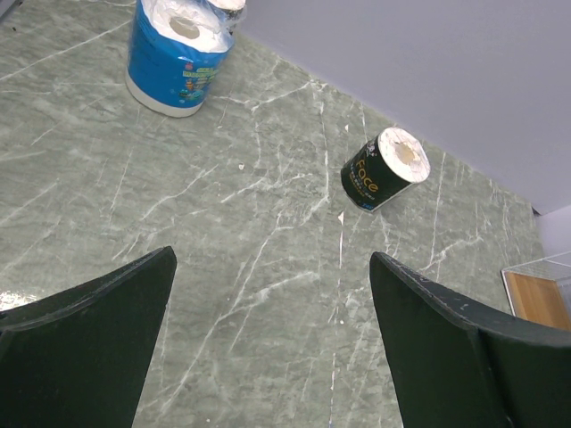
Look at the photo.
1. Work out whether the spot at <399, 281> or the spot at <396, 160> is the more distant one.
It's the spot at <396, 160>.
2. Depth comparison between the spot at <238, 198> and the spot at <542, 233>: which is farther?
Probably the spot at <542, 233>.
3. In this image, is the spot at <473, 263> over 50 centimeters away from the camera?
Yep.
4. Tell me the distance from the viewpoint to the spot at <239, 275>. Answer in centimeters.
Roughly 43.1 centimeters from the viewpoint.
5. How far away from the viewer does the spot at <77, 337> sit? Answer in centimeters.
About 8.3 centimeters.
